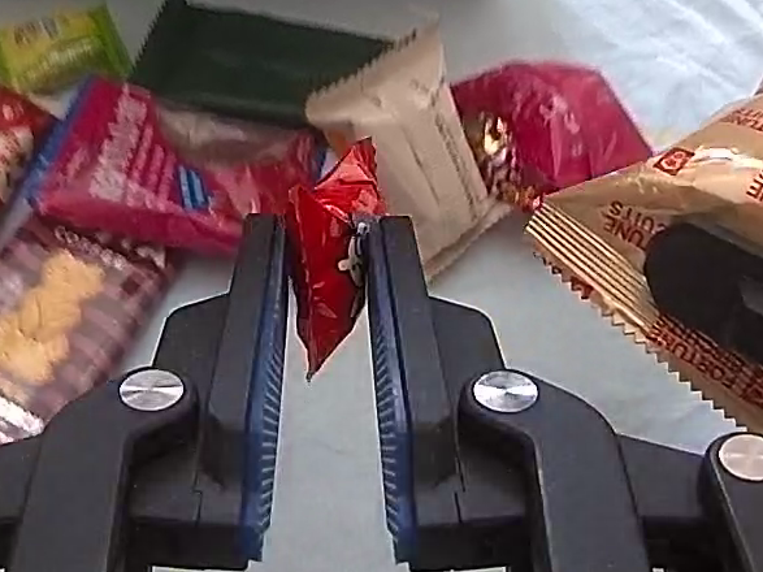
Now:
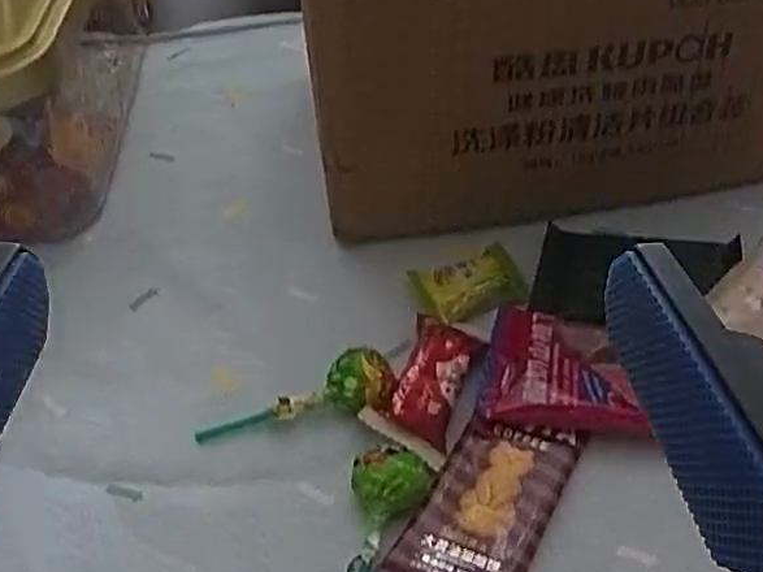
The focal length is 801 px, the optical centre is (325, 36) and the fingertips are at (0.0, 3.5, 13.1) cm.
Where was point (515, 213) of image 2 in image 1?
out of view
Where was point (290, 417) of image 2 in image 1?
out of view
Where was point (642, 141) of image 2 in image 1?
out of view
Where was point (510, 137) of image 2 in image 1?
out of view
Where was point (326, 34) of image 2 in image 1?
out of view
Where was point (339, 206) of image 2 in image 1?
out of view
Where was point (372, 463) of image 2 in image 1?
out of view
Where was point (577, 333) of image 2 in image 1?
[183, 121]
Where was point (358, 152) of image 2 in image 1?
out of view
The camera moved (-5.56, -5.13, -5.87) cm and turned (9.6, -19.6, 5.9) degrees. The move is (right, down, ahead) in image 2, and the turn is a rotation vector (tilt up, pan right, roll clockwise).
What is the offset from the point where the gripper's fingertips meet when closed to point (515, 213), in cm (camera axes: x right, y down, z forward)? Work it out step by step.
Same point in image 1: out of view, so can't triangulate
Depth ≈ 34.5 cm
Right of the camera ≈ 8.5 cm
Down from the camera ≈ 7.9 cm
From the fingertips = (right, down, depth) - fingertips = (8.5, 7.9, 34.5) - (0.0, 3.5, 13.1) = (8.5, 4.4, 21.4) cm
Would the fingertips close on that exact spot? no
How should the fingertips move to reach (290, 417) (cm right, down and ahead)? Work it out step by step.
Same point in image 1: out of view, so can't triangulate
Depth ≈ 26.9 cm
Right of the camera ≈ -1.3 cm
Down from the camera ≈ 13.9 cm
From the fingertips = (right, down, depth) - fingertips = (-1.3, 13.9, 26.9) - (0.0, 3.5, 13.1) = (-1.3, 10.4, 13.8) cm
Would the fingertips close on that exact spot? no
